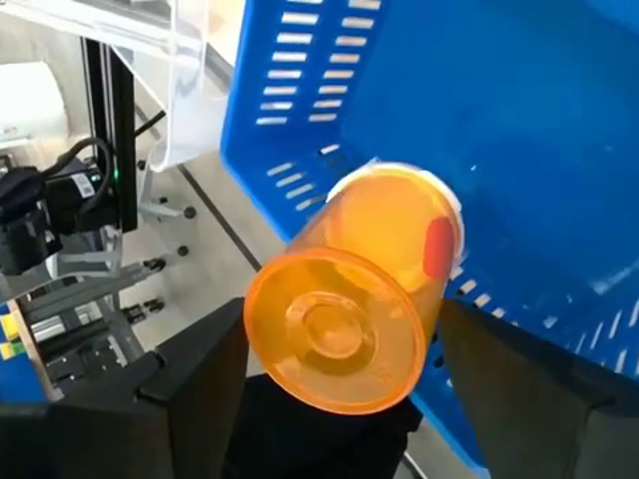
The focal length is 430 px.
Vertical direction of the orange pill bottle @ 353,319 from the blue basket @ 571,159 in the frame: down
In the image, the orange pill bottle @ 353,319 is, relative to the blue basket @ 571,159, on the left.
